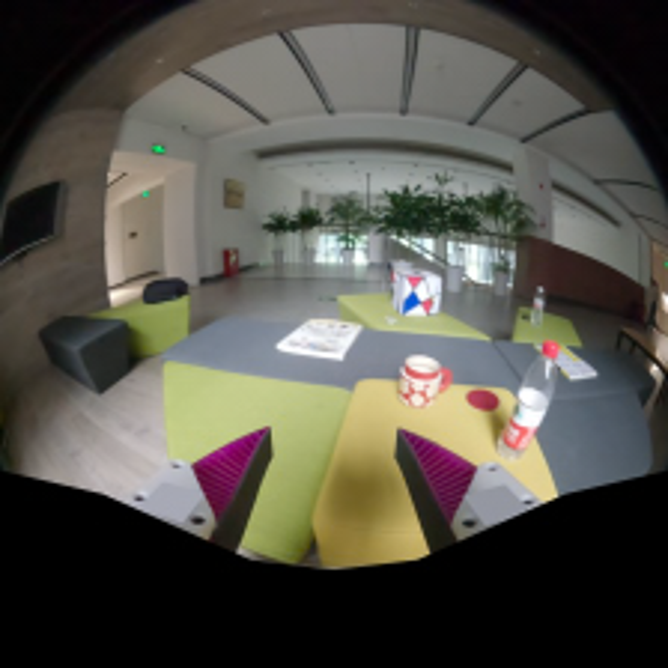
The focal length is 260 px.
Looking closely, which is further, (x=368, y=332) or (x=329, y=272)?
(x=329, y=272)

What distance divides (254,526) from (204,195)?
5406mm

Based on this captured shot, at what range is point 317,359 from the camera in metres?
0.869

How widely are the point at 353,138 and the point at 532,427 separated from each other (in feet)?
19.154

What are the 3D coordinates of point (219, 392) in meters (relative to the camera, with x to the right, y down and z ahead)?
(-0.325, 0.166, 0.673)

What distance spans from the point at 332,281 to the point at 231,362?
3.759 metres

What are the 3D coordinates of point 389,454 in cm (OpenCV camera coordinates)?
(9.9, 22.1, 43.1)

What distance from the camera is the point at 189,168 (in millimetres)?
3597

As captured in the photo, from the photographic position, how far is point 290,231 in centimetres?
622.4

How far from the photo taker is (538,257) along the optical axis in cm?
354.3

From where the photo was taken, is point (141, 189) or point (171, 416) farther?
point (141, 189)

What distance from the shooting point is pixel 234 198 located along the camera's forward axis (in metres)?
4.971

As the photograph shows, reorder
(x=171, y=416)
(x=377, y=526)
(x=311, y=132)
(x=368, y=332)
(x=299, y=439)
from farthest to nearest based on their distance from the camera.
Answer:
(x=311, y=132) > (x=368, y=332) > (x=171, y=416) > (x=299, y=439) > (x=377, y=526)

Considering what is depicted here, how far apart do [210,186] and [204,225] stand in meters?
0.837

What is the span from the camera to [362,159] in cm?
553.3

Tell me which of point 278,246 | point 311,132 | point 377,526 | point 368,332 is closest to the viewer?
point 377,526

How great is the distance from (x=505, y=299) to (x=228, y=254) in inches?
214.03

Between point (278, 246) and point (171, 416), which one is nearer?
point (171, 416)

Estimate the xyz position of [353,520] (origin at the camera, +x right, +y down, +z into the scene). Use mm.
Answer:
(28, 276, 311)

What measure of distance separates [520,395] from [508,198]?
4405mm

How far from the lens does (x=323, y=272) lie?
5357mm

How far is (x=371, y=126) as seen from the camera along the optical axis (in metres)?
3.666

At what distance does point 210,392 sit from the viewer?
0.670 metres
